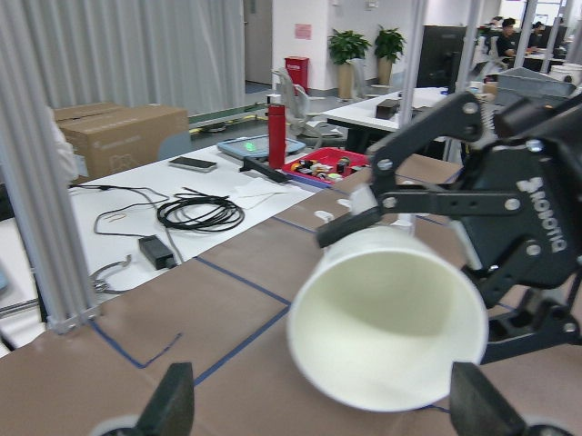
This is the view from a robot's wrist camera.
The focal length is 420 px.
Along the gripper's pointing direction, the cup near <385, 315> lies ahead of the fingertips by 7.6 cm.
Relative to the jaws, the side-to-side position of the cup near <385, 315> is 3.8 cm to the right.
